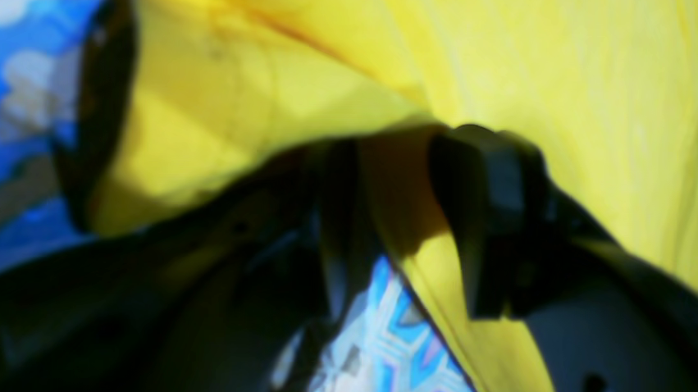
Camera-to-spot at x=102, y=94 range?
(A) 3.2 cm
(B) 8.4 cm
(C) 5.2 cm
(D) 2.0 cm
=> B
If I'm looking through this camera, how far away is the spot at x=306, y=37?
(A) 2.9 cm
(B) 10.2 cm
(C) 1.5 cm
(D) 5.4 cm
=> B
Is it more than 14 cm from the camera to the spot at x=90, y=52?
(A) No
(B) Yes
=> A
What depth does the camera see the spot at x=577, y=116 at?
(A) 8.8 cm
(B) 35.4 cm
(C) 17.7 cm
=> C
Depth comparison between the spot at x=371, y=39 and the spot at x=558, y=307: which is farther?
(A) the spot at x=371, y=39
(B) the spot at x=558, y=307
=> A
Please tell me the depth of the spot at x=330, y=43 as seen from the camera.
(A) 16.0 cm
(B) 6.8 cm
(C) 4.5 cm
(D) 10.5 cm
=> D
